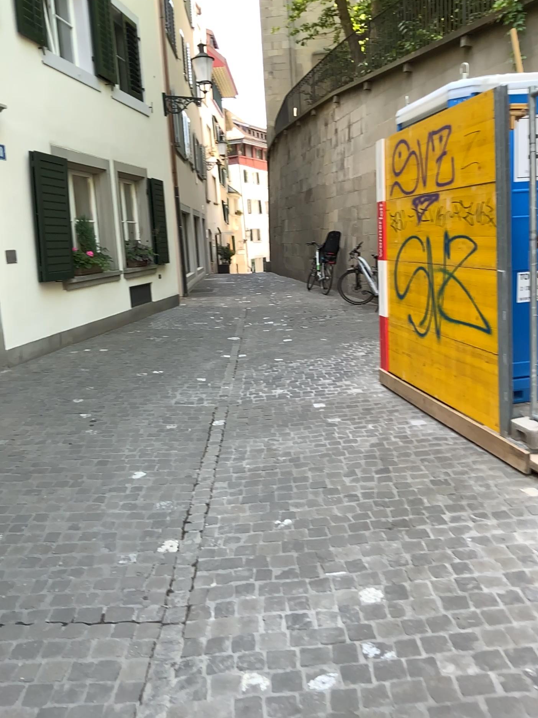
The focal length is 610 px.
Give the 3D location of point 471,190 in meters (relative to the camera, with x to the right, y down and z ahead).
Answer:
(1.21, -1.01, 3.66)

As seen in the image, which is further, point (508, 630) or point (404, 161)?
point (404, 161)

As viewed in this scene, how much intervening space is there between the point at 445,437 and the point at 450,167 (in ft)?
5.84

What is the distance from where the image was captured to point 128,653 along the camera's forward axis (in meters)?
2.26

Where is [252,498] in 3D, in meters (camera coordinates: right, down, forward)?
(-0.09, 0.79, 3.49)

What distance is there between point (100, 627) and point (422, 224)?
11.3 feet

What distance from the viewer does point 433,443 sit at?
4.08m

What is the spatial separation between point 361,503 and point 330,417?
1.58 meters

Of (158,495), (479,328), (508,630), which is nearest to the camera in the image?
(508,630)

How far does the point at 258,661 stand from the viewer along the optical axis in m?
2.17

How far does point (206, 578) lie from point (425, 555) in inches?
38.5

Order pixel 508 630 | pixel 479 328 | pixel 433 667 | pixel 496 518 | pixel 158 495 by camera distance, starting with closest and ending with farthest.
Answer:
pixel 433 667 < pixel 508 630 < pixel 496 518 < pixel 158 495 < pixel 479 328

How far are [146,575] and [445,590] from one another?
1292 mm

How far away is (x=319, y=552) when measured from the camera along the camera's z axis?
2843 mm

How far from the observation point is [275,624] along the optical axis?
7.75 feet

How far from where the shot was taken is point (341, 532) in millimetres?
3010

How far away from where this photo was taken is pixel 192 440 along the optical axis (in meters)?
4.53

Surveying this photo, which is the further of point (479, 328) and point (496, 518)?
point (479, 328)

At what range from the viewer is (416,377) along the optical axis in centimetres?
484

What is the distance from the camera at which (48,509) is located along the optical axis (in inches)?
134

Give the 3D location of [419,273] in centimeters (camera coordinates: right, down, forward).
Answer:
(114, -65, 464)

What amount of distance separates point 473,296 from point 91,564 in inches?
106
